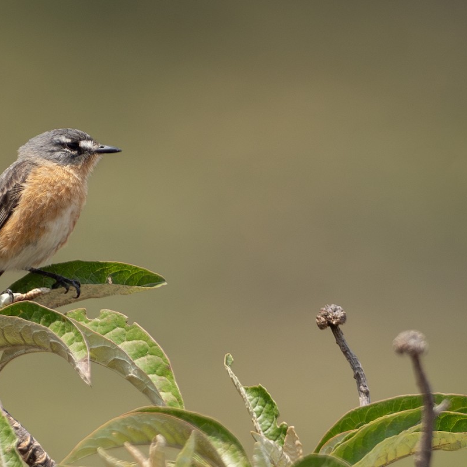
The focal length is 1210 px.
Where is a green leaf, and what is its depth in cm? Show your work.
Position in the image: (90, 281)
Opposite edges: (9, 287), (161, 277)
Apparent span = √((161 − 9)² + (287 − 277)²) = 152 px
Physical span ≈ 8.0 cm
Depth = focal length × physical span ÷ apparent span = 1210 × 8.0 ÷ 152 = 63.7 cm
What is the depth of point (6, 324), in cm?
52.0
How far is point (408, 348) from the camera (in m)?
0.416
